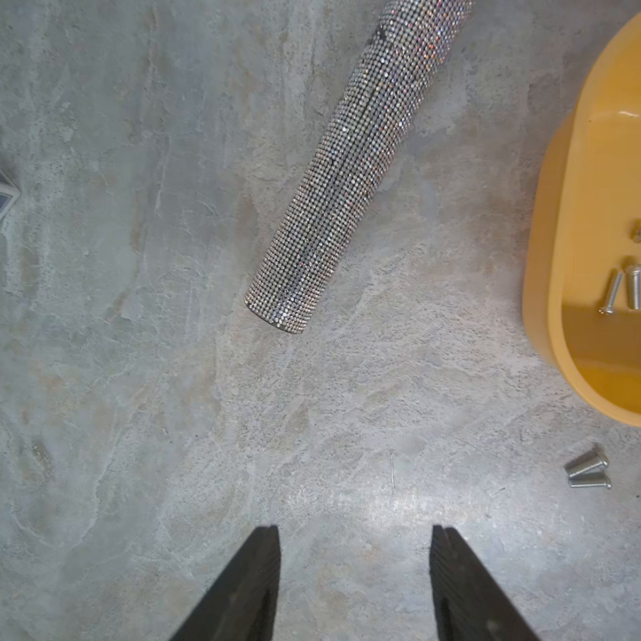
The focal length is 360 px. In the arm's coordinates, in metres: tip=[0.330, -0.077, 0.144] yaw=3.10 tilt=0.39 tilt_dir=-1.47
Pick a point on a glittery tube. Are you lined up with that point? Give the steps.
Glittery tube: pixel (404, 54)
Spot straight below the gripper: (371, 398)
Gap right in the picture ≈ 0.017 m
Gap up in the picture ≈ 0.166 m
Picture right, in the arm's axes = (cos(yaw), sin(yaw)) = (cos(3.10), sin(3.10)) = (-0.999, 0.042)
Picture up, in the arm's axes = (-sin(yaw), cos(yaw)) = (-0.042, -0.999)
Move = gap right * picture right + gap up * picture up = 0.017 * (-0.999, 0.042) + 0.166 * (-0.042, -0.999) = (-0.024, -0.165) m
Target = tip + move = (0.330, -0.077) + (-0.024, -0.165) = (0.306, -0.242) m
Length of the move = sqrt((-0.024)^2 + (-0.165)^2) = 0.167 m
Lined up (within 0.02 m)? 0.167 >= 0.02, so no
